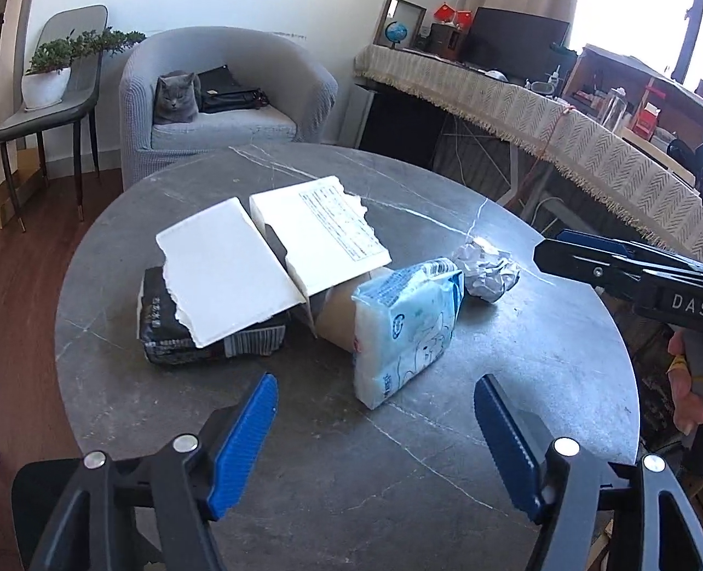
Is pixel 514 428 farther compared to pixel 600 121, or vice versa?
pixel 600 121

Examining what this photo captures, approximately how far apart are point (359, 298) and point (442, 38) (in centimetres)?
184.1

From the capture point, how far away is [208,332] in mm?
134

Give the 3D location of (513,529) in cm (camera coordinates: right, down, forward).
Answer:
(7.3, 11.4, 11.2)

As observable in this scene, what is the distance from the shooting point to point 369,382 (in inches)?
5.58

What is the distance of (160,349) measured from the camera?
0.130 meters

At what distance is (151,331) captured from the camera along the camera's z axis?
0.421ft

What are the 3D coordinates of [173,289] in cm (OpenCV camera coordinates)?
(-8.4, 0.2, 14.4)

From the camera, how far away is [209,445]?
7.5 centimetres

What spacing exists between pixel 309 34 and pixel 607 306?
5.664 feet

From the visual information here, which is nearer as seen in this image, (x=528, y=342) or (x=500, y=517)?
(x=500, y=517)

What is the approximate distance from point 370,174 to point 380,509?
0.348 m

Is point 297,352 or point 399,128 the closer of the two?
point 297,352

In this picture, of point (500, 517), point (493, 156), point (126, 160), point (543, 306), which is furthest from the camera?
point (493, 156)

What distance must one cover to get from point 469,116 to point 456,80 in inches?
6.41

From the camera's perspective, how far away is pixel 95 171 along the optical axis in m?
1.188

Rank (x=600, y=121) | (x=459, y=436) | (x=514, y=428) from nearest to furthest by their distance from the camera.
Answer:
1. (x=514, y=428)
2. (x=459, y=436)
3. (x=600, y=121)

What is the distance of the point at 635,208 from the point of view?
566mm

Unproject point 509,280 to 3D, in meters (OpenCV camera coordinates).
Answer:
(0.114, -0.004, 0.225)

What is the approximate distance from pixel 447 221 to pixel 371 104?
131.9 cm

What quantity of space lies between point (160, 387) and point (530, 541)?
0.189m

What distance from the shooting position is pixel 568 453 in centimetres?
6.2

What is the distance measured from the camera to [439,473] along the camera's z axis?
0.133m
